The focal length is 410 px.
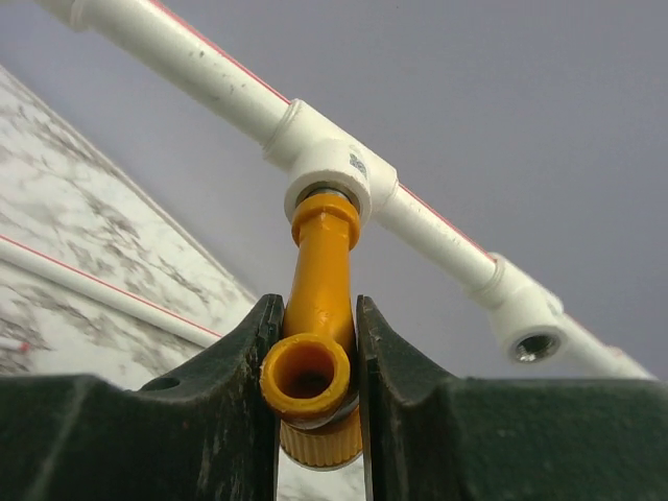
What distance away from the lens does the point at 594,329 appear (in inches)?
22.03

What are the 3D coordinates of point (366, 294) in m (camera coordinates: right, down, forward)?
(0.046, 0.065, 0.640)

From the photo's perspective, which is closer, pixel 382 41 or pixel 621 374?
pixel 621 374

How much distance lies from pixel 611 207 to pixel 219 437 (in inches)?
22.40

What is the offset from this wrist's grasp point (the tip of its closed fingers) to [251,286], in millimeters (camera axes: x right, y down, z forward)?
(-142, 37, 551)

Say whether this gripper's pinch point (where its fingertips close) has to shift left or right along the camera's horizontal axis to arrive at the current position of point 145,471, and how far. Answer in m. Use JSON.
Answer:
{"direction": "left", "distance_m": 0.016}

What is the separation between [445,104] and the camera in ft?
1.678

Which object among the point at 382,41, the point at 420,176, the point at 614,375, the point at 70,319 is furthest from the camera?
the point at 420,176

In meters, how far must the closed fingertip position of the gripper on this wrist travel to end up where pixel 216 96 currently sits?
0.102

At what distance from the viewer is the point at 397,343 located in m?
0.097

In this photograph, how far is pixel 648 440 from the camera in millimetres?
30

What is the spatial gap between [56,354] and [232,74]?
0.401 m

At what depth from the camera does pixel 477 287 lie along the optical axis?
0.246 metres

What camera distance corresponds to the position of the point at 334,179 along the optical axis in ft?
0.553

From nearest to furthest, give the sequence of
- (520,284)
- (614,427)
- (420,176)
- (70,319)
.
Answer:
1. (614,427)
2. (520,284)
3. (70,319)
4. (420,176)

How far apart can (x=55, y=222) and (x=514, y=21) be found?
24.31 inches

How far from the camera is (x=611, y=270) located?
527 millimetres

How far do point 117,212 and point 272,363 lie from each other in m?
0.621

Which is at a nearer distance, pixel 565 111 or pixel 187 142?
pixel 565 111

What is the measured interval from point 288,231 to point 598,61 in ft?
1.478

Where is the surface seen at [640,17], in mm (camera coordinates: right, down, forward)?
(316, -247, 423)

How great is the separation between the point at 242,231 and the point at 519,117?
0.432 metres

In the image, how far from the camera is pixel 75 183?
1.985ft

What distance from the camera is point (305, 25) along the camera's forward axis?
1.727ft

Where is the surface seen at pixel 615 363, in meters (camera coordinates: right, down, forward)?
(0.205, 0.081, 0.297)

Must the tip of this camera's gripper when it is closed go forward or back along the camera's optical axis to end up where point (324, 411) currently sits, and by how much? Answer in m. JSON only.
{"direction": "back", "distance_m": 0.060}

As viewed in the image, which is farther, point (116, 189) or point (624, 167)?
point (116, 189)
